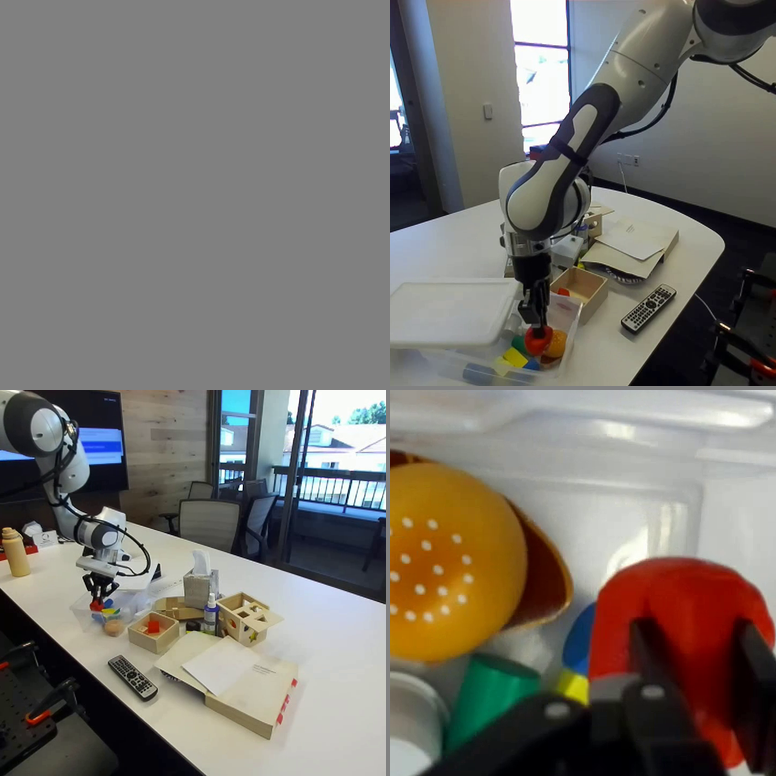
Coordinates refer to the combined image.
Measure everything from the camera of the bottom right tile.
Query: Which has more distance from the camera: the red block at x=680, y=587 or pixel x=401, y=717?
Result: pixel x=401, y=717
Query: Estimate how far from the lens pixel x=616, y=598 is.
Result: 6.7 in
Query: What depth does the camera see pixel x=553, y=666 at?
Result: 11.0 in
